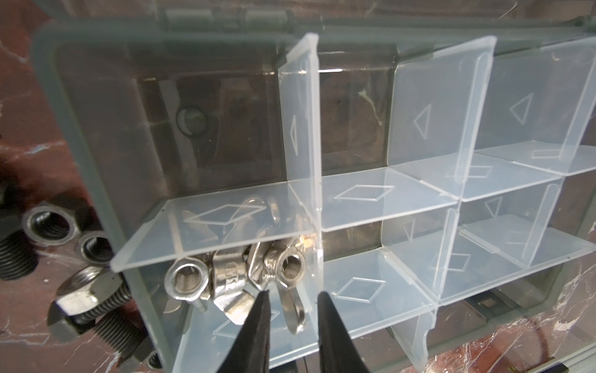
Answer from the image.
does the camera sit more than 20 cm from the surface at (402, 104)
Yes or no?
no
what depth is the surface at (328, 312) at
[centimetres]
7.8
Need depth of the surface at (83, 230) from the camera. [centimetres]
10.6
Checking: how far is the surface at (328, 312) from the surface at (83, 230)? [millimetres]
126
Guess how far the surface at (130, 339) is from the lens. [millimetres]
129
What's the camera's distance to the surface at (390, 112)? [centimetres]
13.8
